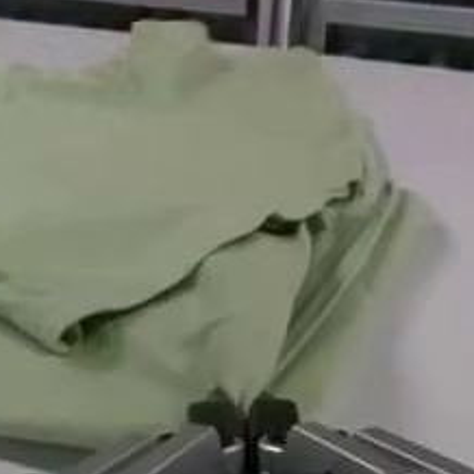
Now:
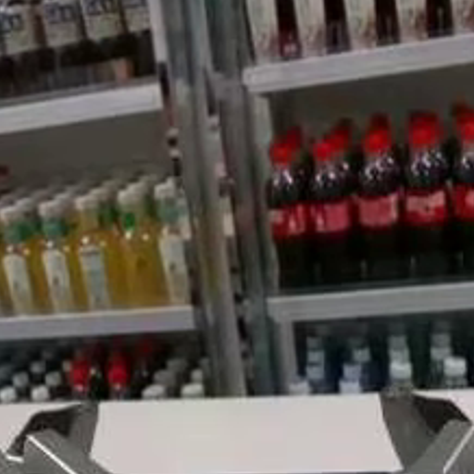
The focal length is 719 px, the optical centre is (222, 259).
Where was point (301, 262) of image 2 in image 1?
out of view
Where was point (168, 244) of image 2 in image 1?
out of view
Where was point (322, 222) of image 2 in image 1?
out of view
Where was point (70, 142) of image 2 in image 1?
out of view
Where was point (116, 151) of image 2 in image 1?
out of view
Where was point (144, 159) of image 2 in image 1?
out of view
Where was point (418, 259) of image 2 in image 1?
out of view
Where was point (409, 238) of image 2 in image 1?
out of view
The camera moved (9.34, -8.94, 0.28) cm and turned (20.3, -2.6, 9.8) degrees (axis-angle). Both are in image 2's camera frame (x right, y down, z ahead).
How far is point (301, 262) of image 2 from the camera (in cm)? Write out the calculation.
Same point in image 1: out of view, so can't triangulate
Depth ≈ 114.1 cm
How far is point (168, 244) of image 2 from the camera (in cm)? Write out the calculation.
Same point in image 1: out of view, so can't triangulate
Depth ≈ 118.1 cm
